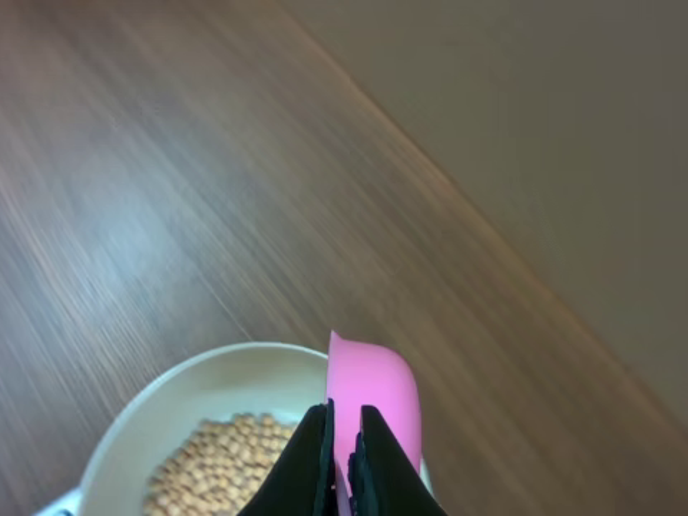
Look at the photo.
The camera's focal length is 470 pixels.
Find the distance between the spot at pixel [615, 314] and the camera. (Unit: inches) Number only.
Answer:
16.5
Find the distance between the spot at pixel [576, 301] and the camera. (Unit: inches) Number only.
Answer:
17.5
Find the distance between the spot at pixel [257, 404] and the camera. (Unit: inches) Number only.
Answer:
11.3
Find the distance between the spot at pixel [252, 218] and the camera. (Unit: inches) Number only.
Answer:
16.4
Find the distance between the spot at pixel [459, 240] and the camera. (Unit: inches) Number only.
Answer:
18.2
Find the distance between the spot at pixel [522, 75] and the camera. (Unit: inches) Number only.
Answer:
15.2
